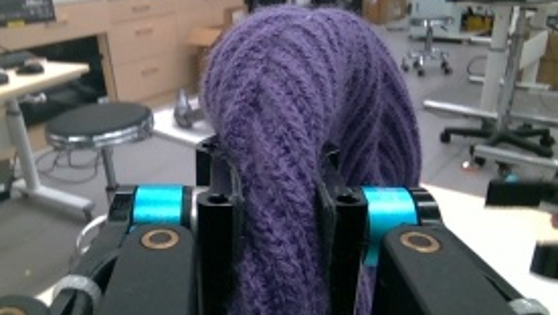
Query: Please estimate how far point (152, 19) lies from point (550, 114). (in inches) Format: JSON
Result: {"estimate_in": 99.3}
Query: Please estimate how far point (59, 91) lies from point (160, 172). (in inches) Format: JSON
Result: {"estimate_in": 37.4}
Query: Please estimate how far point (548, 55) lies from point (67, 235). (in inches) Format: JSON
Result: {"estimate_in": 122.0}
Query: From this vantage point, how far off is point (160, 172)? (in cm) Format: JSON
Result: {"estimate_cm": 220.9}
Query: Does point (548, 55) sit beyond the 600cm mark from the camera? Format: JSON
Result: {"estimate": false}
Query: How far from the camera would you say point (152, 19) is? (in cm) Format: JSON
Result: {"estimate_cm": 291.7}
